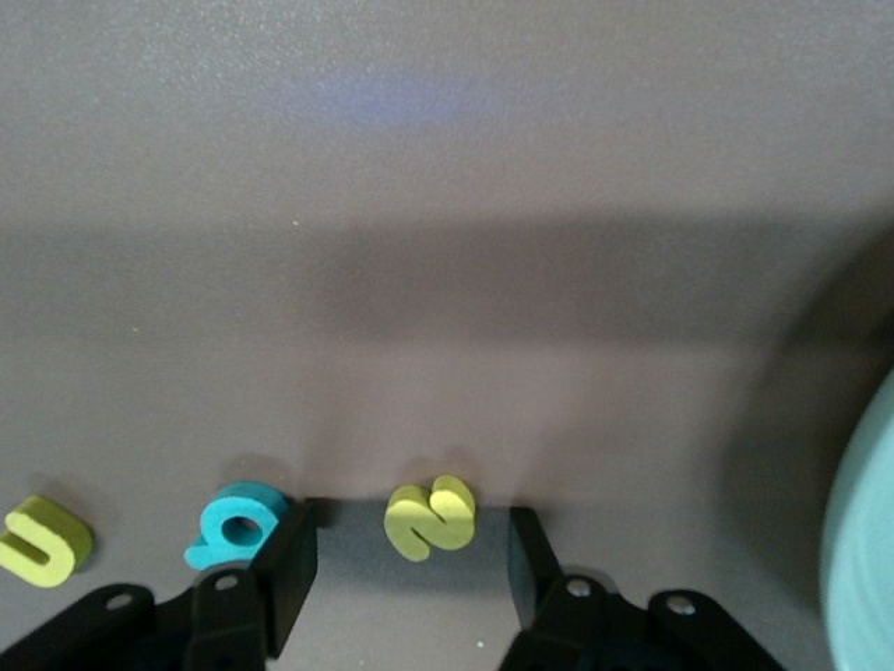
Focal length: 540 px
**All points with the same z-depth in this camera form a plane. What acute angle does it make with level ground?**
20 degrees

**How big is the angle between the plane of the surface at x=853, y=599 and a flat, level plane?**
31 degrees

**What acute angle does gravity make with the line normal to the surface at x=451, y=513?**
3 degrees

